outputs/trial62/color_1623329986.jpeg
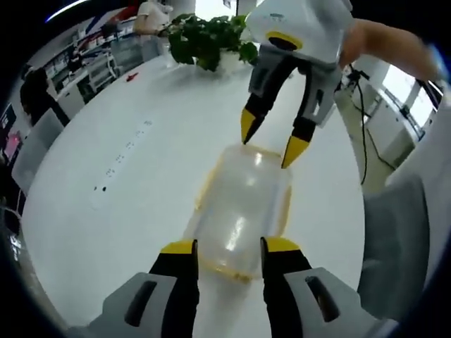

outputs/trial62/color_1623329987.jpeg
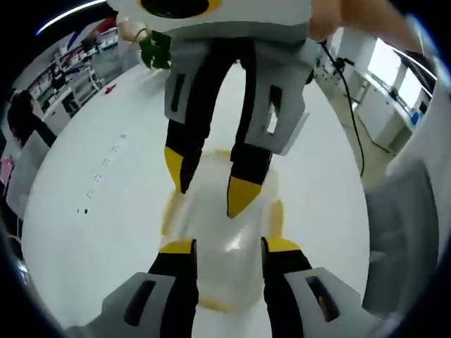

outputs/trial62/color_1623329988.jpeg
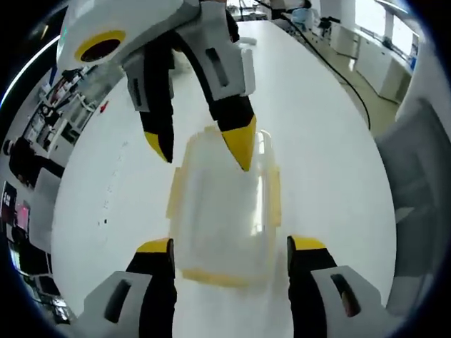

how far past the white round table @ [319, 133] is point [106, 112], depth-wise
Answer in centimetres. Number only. 29.4
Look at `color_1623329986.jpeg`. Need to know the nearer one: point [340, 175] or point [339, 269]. point [339, 269]
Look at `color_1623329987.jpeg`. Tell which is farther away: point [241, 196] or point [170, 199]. point [170, 199]
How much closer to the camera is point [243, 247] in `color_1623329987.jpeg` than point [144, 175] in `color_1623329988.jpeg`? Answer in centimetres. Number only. 8.8
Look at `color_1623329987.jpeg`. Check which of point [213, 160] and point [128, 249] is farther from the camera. point [213, 160]
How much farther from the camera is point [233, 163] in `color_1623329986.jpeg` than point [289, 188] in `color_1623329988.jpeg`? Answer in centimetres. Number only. 8.7
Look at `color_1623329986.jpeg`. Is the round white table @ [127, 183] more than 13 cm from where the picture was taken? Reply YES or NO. YES.
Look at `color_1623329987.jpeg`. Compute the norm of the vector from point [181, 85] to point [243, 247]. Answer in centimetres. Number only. 20.6
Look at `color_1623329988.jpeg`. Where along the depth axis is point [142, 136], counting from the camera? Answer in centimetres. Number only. 34.3
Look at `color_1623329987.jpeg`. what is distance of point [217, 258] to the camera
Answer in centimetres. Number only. 18.4
